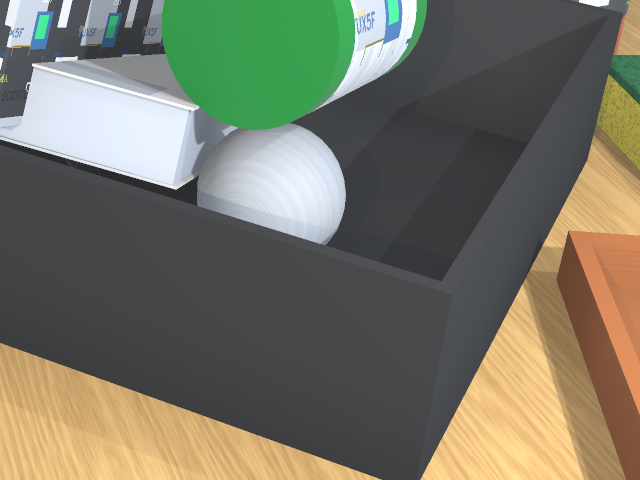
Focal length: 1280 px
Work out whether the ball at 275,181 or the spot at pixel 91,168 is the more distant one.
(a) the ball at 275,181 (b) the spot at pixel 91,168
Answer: (b)
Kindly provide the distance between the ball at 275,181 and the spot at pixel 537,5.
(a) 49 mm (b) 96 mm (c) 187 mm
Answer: (c)
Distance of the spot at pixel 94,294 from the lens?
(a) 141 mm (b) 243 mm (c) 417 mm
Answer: (c)
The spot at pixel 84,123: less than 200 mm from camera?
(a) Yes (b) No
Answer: (b)
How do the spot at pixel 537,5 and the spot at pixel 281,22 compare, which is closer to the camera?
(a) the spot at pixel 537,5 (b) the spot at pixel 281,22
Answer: (b)
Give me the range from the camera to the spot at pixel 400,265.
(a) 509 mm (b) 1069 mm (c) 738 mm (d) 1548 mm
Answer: (a)
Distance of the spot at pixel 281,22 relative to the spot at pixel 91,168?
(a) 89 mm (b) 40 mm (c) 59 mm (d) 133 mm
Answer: (d)
